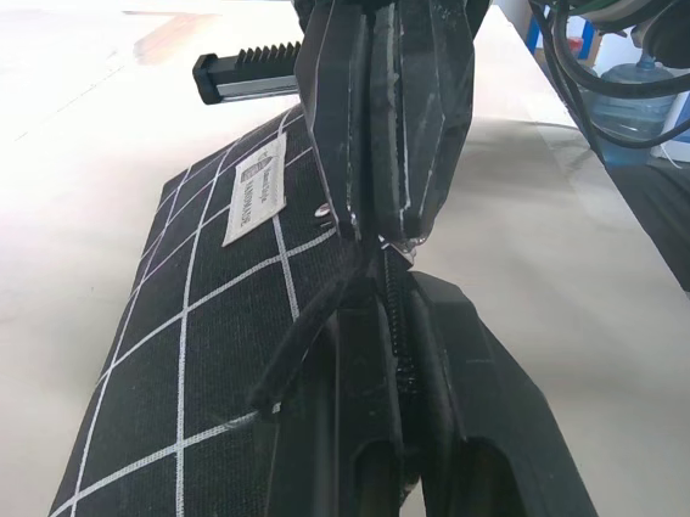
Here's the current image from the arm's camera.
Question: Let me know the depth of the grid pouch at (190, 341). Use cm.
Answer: 13.8 cm.

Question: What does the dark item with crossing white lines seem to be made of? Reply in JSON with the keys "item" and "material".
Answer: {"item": "dark item with crossing white lines", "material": "fabric"}

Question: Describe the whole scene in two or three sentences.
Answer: A black gripper reaches down over a black item with a white grid pattern, which lies on a pale surface. A black piece with a ridged edge and a silvery strip is near the top, to the left of the gripper. Dark cables and a bluish clear water bottle can be seen in the background at the upper right.

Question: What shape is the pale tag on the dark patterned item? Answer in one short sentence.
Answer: The tag is rectangular.

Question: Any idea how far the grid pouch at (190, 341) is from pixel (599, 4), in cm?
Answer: 24.3 cm.

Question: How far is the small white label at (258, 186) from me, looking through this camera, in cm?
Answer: 17.3 cm.

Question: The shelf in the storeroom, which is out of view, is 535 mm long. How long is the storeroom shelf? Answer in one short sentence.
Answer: The storeroom shelf is 535 mm long.

